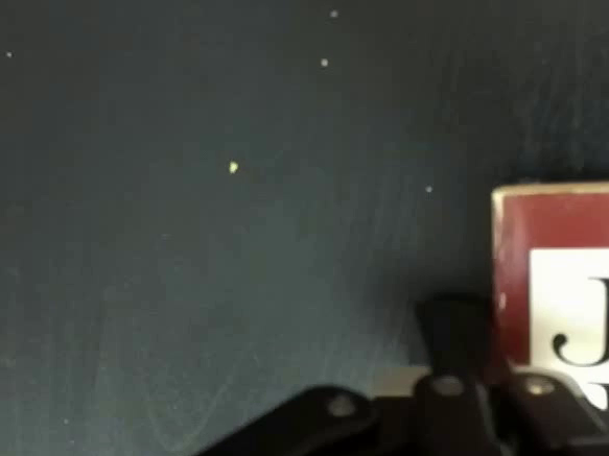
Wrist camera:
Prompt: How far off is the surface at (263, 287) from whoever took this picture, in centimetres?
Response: Looks like 18.4 centimetres.

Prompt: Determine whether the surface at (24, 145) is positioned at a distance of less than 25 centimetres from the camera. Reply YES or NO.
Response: YES.

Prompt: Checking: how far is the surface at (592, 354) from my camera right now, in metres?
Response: Roughly 0.154 metres from the viewpoint.

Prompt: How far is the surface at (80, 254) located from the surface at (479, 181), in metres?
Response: They're about 0.102 metres apart.

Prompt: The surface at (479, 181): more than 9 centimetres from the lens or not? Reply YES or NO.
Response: YES.

